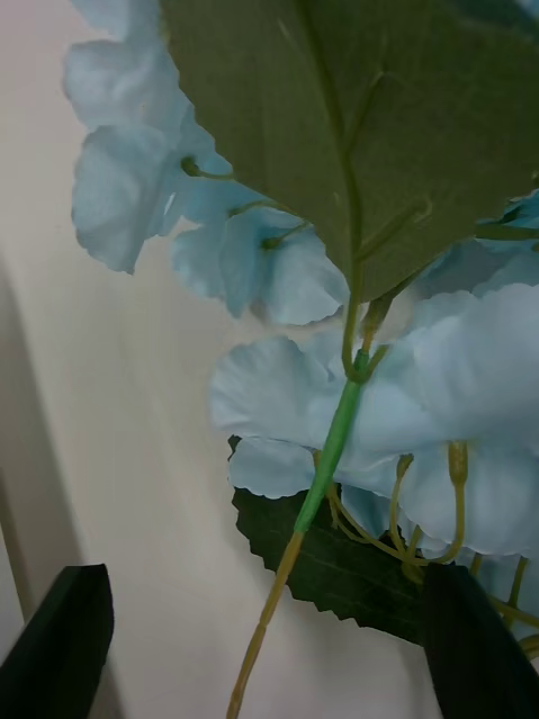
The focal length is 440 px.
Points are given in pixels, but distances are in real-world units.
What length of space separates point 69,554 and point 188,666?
2.46 inches

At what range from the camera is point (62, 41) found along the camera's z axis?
7.56 inches

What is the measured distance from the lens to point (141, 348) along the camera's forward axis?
17.3 centimetres

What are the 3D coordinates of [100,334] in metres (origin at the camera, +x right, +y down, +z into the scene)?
(-0.068, -0.010, 0.177)

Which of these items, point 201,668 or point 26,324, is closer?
point 201,668

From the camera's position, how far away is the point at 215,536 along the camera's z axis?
6.35 inches

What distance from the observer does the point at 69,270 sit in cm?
18.3

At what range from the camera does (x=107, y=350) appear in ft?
0.578

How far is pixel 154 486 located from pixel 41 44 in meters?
0.200

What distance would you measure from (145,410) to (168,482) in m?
0.029

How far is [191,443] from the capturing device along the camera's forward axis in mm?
166

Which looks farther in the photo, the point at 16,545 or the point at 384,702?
the point at 16,545

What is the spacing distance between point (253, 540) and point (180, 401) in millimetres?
57

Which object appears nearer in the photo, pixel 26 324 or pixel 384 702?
pixel 384 702

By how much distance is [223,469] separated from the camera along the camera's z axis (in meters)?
0.162

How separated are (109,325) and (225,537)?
0.094 meters

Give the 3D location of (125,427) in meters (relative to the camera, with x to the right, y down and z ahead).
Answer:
(-0.056, 0.026, 0.172)

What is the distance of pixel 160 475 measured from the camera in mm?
168

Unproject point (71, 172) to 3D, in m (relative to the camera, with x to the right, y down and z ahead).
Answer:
(-0.084, -0.080, 0.186)

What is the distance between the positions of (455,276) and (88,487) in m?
0.157

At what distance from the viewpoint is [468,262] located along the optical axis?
0.144 metres
